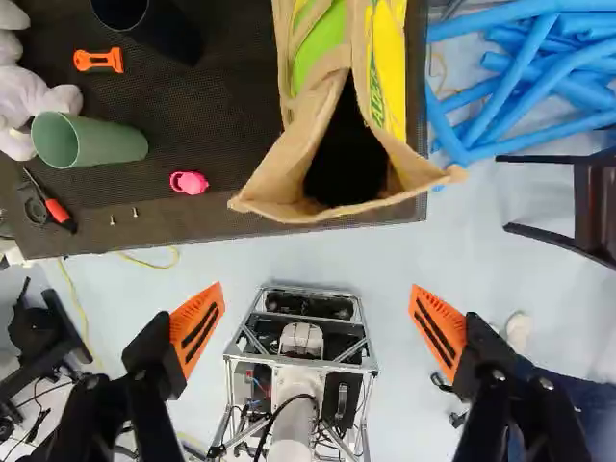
Query: Which of the surface at (300, 13) and the surface at (159, 114) is the camera farther from?
Result: The surface at (159, 114).
Query: I want to know how far the surface at (384, 218) is from the camera. (in cm) No need to be exact.
Result: 53 centimeters.
Query: The surface at (469, 272) is how far from the surface at (384, 218), in cm? No need to be exact.
Result: 103 centimeters.
Query: Would the surface at (112, 40) be farther from the viewpoint than the surface at (486, 353)? True or false?
Result: True.
Query: please estimate depth for the surface at (242, 289)
(in cm) No need to be exact.
Result: 135 centimeters.
